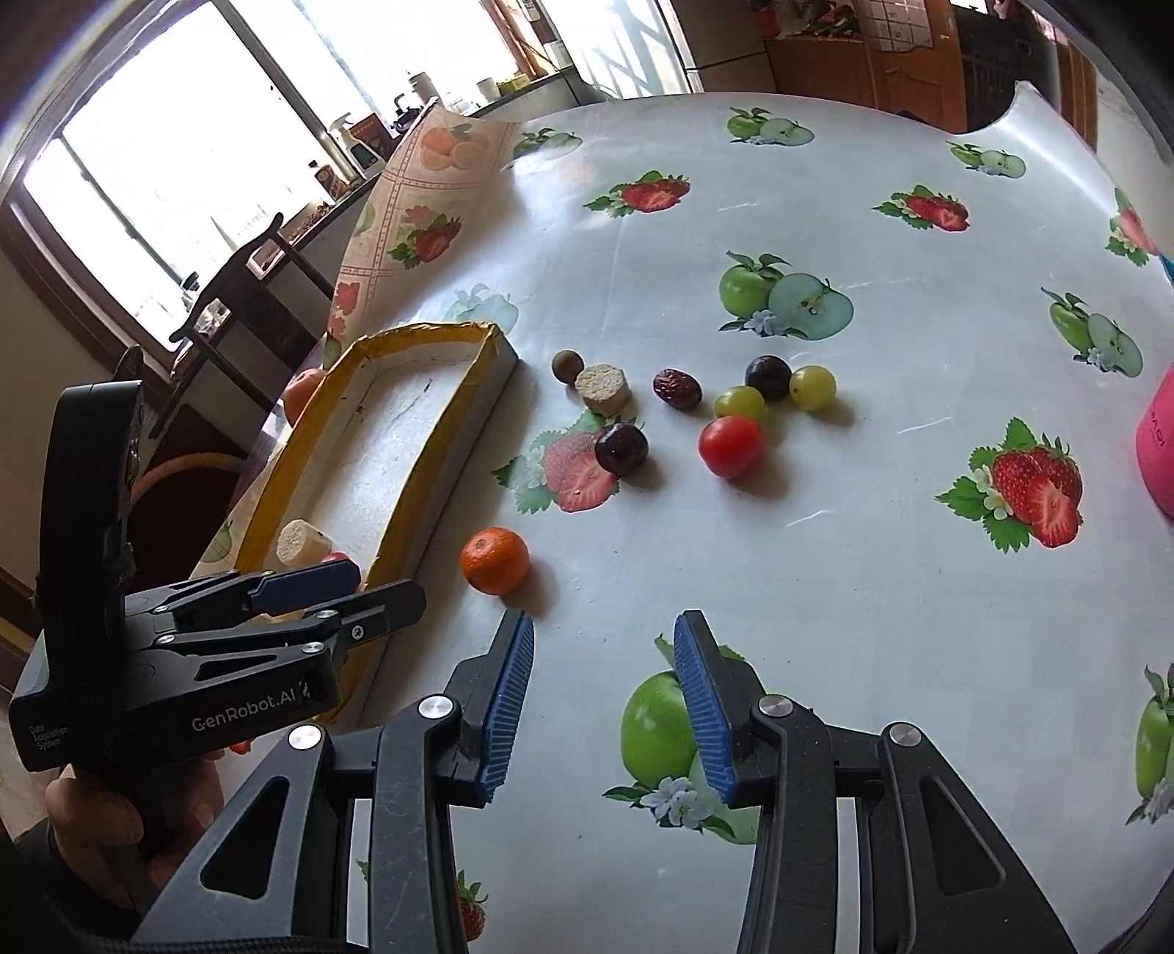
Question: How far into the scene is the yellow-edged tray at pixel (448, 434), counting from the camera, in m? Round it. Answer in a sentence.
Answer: From the viewpoint of this photo, the yellow-edged tray at pixel (448, 434) is 0.27 metres away.

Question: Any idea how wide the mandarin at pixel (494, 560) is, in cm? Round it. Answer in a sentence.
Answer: The estimated width of the mandarin at pixel (494, 560) is 4 centimetres.

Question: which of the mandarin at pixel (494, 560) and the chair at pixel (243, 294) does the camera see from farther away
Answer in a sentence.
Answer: Of the pair the mandarin at pixel (494, 560) and the chair at pixel (243, 294), the one farther out is the chair.

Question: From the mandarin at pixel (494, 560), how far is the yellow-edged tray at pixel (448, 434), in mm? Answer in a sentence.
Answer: In the real scene, the mandarin at pixel (494, 560) and the yellow-edged tray at pixel (448, 434) are separated by 102 millimetres, point to point.

